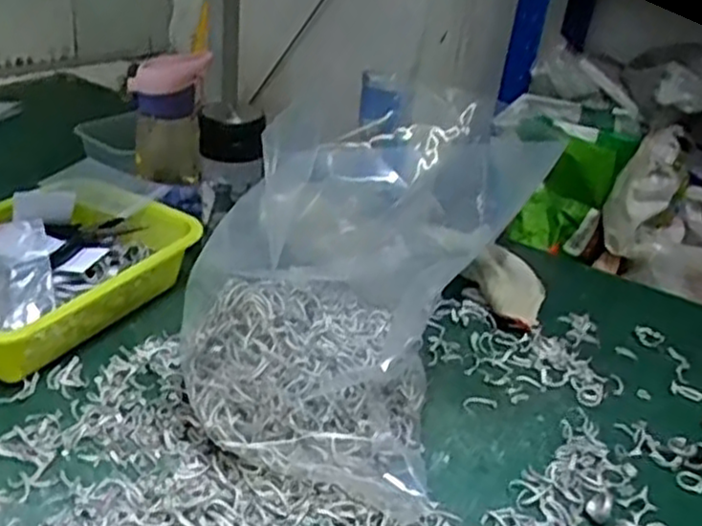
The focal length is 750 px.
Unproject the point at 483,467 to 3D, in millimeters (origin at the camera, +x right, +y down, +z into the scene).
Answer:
(109, 168, 614)

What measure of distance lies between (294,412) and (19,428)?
22.3cm

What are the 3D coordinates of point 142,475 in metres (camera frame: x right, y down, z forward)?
(-0.159, 0.162, 0.567)

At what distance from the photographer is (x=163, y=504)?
53.8 cm

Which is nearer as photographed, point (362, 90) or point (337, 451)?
point (337, 451)

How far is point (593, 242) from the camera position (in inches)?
78.02

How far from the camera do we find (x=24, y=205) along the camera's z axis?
73.8cm

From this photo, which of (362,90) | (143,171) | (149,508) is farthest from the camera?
(362,90)

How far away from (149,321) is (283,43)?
7.474ft

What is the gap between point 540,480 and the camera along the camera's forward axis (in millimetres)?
593

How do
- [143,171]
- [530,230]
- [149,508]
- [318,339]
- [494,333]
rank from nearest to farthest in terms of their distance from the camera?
[149,508], [318,339], [494,333], [143,171], [530,230]

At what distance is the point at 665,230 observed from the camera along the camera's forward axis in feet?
6.085

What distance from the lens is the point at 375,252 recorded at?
0.870m

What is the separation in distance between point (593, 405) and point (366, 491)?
0.256 m

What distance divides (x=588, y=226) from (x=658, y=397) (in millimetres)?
1277

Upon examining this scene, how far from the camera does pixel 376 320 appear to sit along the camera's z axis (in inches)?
26.43

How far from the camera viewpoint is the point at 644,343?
79.5 cm

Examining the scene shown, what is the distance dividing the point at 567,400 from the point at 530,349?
0.078 m

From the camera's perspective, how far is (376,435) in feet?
1.955

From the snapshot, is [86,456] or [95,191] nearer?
[86,456]

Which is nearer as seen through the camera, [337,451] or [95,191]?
[337,451]

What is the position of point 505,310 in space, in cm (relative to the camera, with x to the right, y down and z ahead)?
(16.7, 5.1, 80.5)

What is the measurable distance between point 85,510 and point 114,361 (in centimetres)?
17.7
